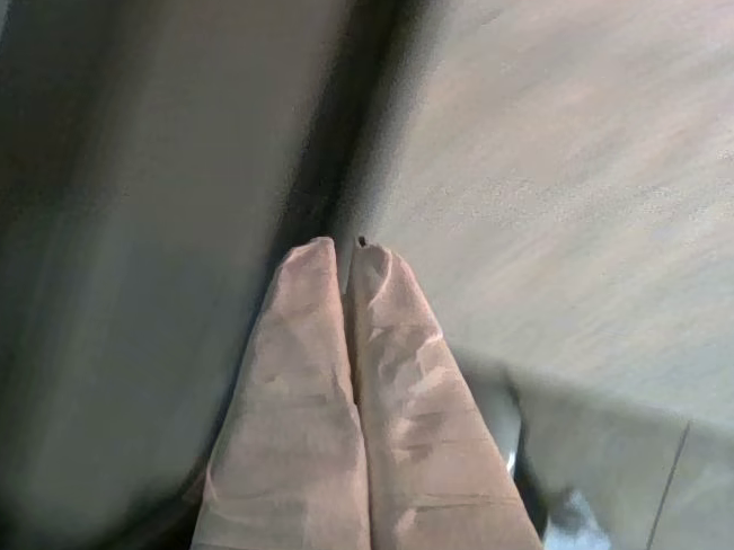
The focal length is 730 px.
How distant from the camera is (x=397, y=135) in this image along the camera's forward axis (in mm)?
350

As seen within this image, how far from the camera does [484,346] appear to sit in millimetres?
346

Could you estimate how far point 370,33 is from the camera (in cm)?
35.0

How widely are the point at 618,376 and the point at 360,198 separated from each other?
0.462 ft

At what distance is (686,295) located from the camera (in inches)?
12.93

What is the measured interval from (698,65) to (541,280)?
10.7 centimetres

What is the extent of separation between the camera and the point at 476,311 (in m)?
0.35

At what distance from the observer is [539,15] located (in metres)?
0.33

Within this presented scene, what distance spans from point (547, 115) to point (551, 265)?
0.215 feet

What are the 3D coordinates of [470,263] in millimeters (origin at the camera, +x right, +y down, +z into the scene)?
(46, -5, 346)

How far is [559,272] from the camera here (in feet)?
1.11

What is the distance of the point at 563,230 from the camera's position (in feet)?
1.10

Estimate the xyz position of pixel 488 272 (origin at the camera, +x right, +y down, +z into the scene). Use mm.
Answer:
(54, -1, 344)

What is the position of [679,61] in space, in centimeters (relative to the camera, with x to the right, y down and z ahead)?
(12.7, -8.8, 32.4)

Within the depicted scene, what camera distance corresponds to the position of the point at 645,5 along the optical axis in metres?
0.33
